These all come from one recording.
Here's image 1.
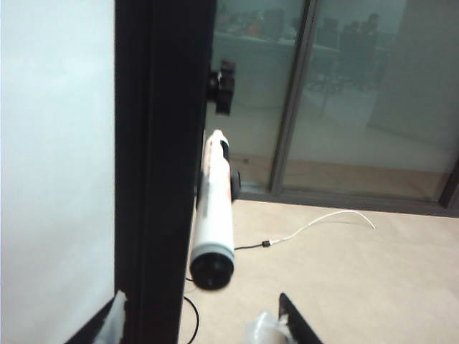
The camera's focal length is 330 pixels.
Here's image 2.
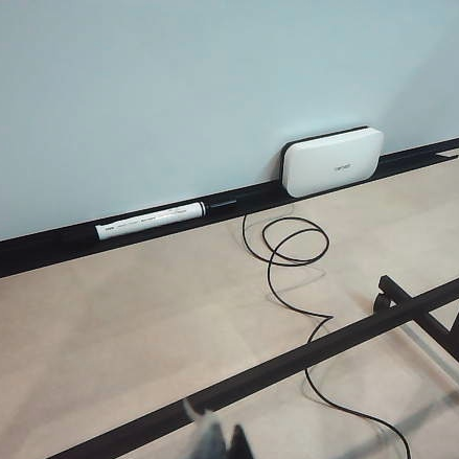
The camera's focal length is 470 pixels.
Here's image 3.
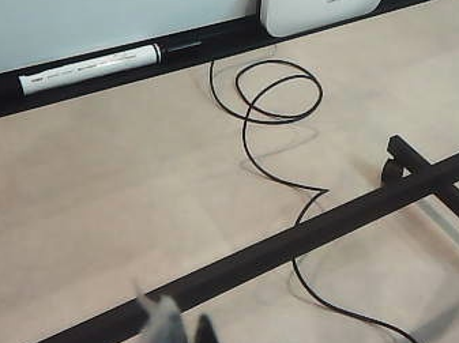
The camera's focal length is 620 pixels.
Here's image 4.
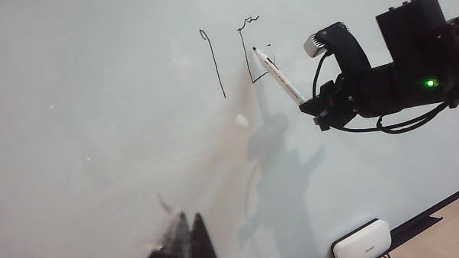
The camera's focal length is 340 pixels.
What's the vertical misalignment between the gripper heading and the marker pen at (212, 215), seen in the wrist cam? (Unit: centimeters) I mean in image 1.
0.2 cm up
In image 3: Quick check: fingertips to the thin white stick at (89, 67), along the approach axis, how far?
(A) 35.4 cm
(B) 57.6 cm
(A)
